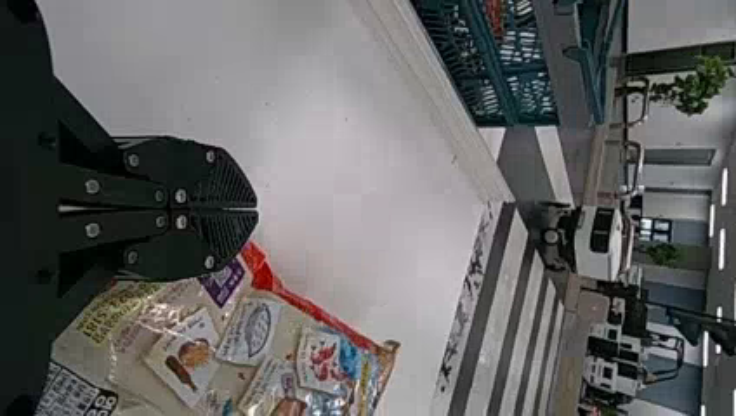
Operator: Check which of the surface at (630, 375) and the surface at (492, 368) is farther from the camera.
Robot: The surface at (630, 375)
Operator: What distance is the surface at (478, 359) from the camera at? Roughly is fine.
Robot: 2.8 m
Operator: Give me the difference in range between the surface at (707, 87) and the surface at (479, 361), the first being farther. Roughly is fine.
Robot: 3.8 m
